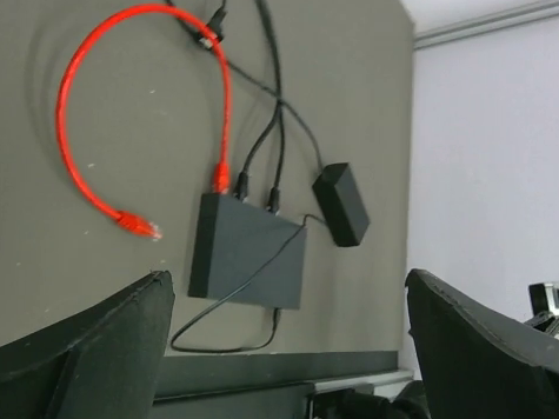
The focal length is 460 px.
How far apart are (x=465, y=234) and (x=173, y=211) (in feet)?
2.215

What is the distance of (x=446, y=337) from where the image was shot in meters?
0.109

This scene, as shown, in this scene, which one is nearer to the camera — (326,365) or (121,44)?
(121,44)

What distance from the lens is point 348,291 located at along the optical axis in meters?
0.692

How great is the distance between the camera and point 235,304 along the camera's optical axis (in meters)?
0.479

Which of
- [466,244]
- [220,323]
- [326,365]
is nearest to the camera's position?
[220,323]

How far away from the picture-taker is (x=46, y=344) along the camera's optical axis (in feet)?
0.282

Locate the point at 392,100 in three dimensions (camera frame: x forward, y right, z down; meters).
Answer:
(0.883, 0.217, -0.209)

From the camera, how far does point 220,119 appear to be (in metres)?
0.475

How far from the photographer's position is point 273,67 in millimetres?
557

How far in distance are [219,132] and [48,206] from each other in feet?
0.641

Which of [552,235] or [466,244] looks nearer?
[552,235]

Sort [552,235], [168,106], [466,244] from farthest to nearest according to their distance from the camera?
[466,244], [552,235], [168,106]

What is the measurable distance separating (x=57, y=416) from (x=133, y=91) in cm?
35.1

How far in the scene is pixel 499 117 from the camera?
924 mm

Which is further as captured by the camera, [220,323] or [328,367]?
[328,367]

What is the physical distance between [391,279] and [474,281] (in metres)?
0.177

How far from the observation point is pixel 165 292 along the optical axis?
139 mm

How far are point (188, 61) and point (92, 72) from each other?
109 millimetres

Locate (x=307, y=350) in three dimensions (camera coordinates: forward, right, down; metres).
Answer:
(0.588, 0.036, 0.181)

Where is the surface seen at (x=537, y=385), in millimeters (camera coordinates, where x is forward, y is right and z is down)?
(68, 39, 27)

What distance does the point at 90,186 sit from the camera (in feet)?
1.149

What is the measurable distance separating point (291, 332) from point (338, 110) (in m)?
0.335
